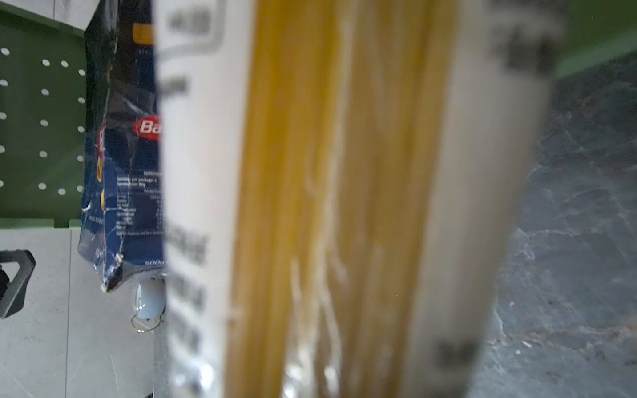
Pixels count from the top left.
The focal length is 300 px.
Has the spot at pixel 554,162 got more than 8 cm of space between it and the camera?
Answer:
yes
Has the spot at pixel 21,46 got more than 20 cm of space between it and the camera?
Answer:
yes
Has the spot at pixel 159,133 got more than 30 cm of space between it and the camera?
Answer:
no
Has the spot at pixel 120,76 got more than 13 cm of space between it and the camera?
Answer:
yes
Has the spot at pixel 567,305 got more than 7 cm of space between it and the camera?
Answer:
yes
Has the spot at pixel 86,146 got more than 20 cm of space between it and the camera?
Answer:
yes
